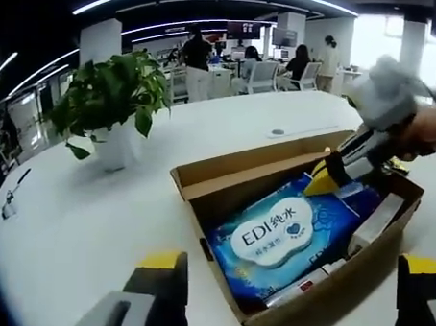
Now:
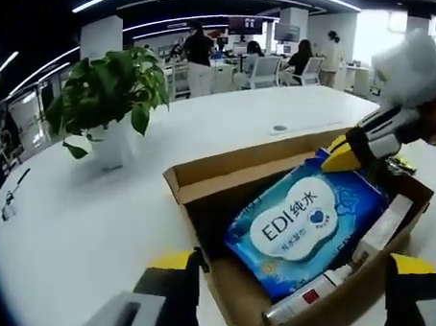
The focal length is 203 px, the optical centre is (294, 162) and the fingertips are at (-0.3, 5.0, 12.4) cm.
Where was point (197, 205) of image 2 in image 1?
[200, 201]
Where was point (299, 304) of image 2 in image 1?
[294, 292]
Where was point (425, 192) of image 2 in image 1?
[416, 190]
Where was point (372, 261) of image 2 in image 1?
[364, 250]
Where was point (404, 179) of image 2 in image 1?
[397, 179]
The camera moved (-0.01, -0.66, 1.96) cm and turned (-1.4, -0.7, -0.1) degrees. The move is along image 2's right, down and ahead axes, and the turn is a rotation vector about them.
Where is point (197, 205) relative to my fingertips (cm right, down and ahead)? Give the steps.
In image 1: (200, 201)
Lens distortion: too large to triangulate
Depth by eye ≈ 20.2 cm
Right of the camera ≈ -10.7 cm
Down from the camera ≈ 4.7 cm
From the fingertips = (right, down, depth) − fingertips = (-10.7, 4.7, 20.2) − (-0.3, 5.0, 12.4) = (-10.4, -0.3, 7.8) cm
Would closing now pinch that exact spot? no
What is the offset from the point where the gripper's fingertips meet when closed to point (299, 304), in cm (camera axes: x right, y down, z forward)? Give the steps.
In image 1: (294, 292)
Lens distortion: too large to triangulate
Depth by eye ≈ 16.4 cm
Right of the camera ≈ 0.5 cm
Down from the camera ≈ 13.9 cm
From the fingertips = (right, down, depth) − fingertips = (0.5, 13.9, 16.4) − (-0.3, 5.0, 12.4) = (0.8, 8.9, 4.0) cm
Would closing now pinch that exact spot? no
